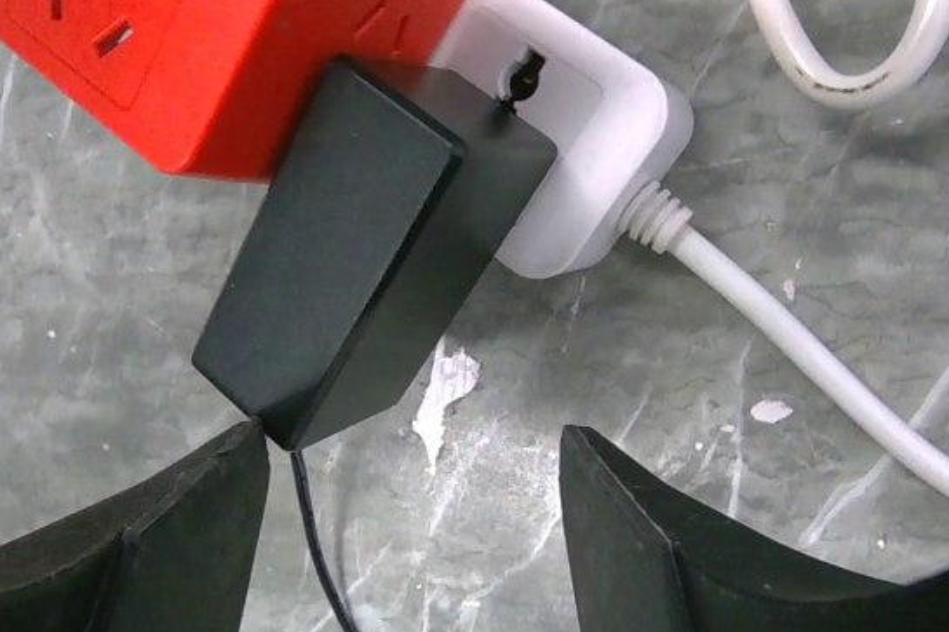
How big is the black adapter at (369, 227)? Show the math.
Real size ≈ 7.5 cm
Edges: (252, 415), (463, 79)
Size in pixels = √((463 - 252)² + (415 - 79)²) = 397 px
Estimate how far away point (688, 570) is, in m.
0.077
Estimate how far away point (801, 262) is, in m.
0.168
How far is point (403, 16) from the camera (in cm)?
13.6
